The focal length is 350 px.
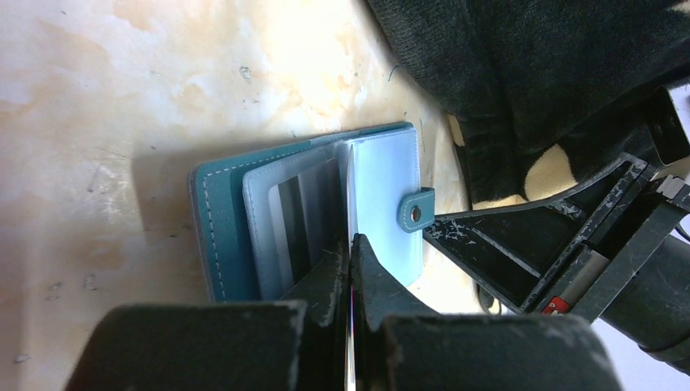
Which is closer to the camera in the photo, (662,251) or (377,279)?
(377,279)

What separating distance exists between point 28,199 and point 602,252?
223 mm

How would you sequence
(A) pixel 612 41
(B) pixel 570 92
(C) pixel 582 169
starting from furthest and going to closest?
(C) pixel 582 169 → (B) pixel 570 92 → (A) pixel 612 41

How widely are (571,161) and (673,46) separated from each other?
4.20 inches

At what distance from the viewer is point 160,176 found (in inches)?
3.93

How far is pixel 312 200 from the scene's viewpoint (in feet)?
0.44

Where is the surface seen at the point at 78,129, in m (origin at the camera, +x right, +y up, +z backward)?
(-0.065, 0.016, -0.083)

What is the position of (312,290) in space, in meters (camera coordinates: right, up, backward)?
(-0.009, -0.023, -0.085)

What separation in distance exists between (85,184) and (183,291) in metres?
0.04

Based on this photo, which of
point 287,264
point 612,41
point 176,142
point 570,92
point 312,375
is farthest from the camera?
point 570,92

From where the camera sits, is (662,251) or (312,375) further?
(662,251)

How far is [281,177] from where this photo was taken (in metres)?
0.12

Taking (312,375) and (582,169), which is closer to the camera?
(312,375)

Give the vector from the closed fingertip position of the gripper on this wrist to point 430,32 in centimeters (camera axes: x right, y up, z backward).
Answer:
(3.8, 9.8, -1.9)

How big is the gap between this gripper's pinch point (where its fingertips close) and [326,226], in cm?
1.3

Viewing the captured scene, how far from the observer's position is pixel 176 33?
10.0 centimetres

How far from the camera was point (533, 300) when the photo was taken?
187mm

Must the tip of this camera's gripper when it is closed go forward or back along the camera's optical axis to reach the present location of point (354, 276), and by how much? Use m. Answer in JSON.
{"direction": "back", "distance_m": 0.051}

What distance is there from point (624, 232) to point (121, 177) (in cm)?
21.3

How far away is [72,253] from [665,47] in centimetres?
23.4

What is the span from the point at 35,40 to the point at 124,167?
3.2 centimetres

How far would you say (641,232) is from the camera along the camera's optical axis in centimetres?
16.1

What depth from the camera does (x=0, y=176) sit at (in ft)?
0.24

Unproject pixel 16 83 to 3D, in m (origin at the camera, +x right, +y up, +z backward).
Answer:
(-0.071, 0.024, -0.074)

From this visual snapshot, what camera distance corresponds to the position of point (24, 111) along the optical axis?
7.5cm

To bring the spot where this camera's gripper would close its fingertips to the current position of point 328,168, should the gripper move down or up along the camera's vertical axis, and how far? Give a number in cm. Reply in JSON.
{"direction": "up", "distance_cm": 3.0}

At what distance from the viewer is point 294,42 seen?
0.14 meters
